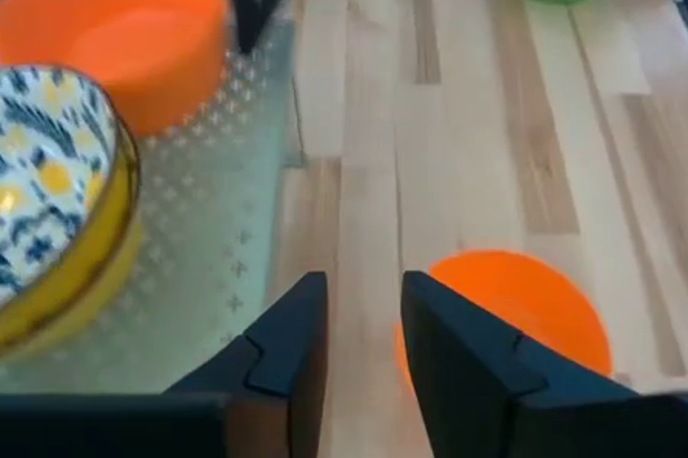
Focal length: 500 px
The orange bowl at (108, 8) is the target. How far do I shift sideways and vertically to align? 0.132 m to the left and 0.068 m up, then it's aligned.
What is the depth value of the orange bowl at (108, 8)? The camera is 0.280 m from the orange bowl at (108, 8).
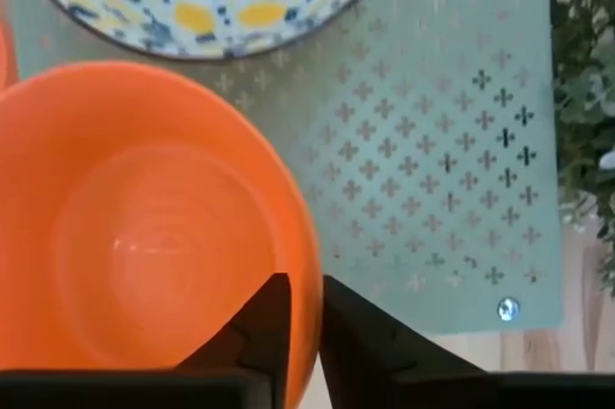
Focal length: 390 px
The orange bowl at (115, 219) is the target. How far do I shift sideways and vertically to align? 0.066 m to the left and 0.006 m up, then it's aligned.
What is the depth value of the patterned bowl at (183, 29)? The camera is 0.136 m from the patterned bowl at (183, 29).
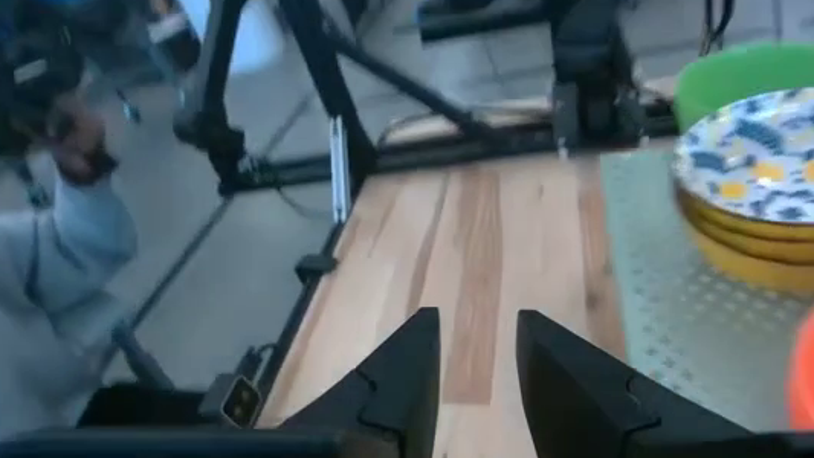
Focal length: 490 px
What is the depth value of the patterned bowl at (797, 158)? The camera is 0.300 m from the patterned bowl at (797, 158).
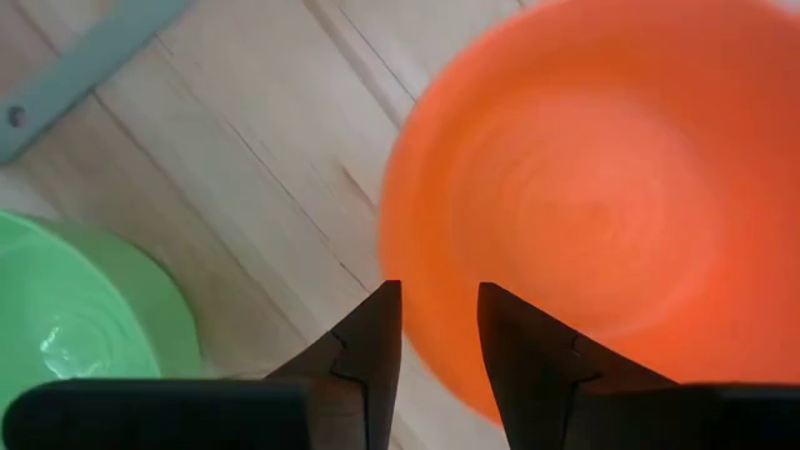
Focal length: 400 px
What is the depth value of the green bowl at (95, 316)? The camera is 0.153 m from the green bowl at (95, 316).
